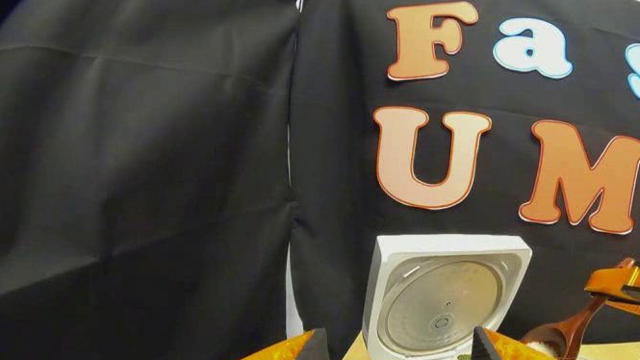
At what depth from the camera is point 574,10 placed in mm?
561

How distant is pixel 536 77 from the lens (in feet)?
2.093

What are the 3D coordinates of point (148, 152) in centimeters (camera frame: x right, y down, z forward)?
(-34.8, -6.8, 54.6)

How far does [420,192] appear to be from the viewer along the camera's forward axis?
0.791 m

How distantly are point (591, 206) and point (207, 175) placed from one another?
0.966 meters

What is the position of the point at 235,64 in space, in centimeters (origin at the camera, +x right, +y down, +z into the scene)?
(-24.0, -34.1, 74.6)

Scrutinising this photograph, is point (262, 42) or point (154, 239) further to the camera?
point (262, 42)

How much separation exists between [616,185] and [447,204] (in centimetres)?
48.9

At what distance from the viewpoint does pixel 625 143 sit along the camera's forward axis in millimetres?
507

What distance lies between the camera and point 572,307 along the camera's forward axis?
0.567m

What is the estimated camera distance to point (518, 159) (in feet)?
2.179

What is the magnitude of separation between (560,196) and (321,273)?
0.757 m

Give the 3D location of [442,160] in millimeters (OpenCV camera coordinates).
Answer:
(318, -63, 763)

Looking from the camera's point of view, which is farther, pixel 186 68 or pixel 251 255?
pixel 251 255

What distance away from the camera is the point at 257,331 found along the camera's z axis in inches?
31.29

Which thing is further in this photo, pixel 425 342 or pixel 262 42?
pixel 262 42

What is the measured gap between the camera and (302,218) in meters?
0.953

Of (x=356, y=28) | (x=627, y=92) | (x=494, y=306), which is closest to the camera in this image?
(x=494, y=306)

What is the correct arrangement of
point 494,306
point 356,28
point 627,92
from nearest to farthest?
point 494,306
point 627,92
point 356,28

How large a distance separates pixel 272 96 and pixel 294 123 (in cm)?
12.0

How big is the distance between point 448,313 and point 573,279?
579 mm

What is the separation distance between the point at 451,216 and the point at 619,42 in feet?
2.719

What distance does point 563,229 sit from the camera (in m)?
0.600
